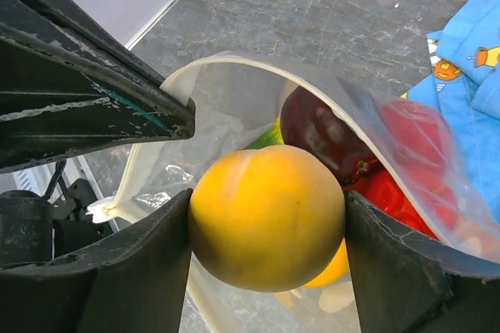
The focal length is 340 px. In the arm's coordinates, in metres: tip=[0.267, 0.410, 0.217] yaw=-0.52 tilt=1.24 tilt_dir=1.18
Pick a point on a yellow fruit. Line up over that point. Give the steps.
Yellow fruit: pixel (267, 213)
Going straight down, the gripper lands at: (269, 194)
Error right in the picture ≈ 0.012 m
Error up in the picture ≈ -0.014 m
Picture right, in the arm's axes = (cos(yaw), sin(yaw)) = (cos(-0.52), sin(-0.52)) = (0.868, -0.497)
Picture up, in the arm's axes = (-sin(yaw), cos(yaw)) = (0.497, 0.868)
Move = error right * picture right + error up * picture up = 0.012 * (0.868, -0.497) + (-0.014) * (0.497, 0.868) = (0.003, -0.018) m
Target = tip + move = (0.267, 0.410) + (0.003, -0.018) = (0.270, 0.392) m
Distance to move = sqrt(0.003^2 + (-0.018)^2) = 0.018 m
Lined up before the move (within 0.02 m)? 0.018 < 0.02, so yes
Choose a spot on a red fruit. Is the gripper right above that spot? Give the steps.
Red fruit: pixel (311, 127)
Going straight down, the gripper lands at: (269, 194)
Error right in the picture ≈ 0.003 m
Error up in the picture ≈ 0.062 m
Picture right, in the arm's axes = (cos(yaw), sin(yaw)) = (cos(-0.52), sin(-0.52)) = (0.868, -0.497)
Picture up, in the arm's axes = (-sin(yaw), cos(yaw)) = (0.497, 0.868)
Move = error right * picture right + error up * picture up = 0.003 * (0.868, -0.497) + 0.062 * (0.497, 0.868) = (0.033, 0.052) m
Target = tip + move = (0.267, 0.410) + (0.033, 0.052) = (0.300, 0.462) m
Distance to move = sqrt(0.033^2 + 0.052^2) = 0.062 m
Lined up (within 0.02 m)? 0.062 >= 0.02, so no
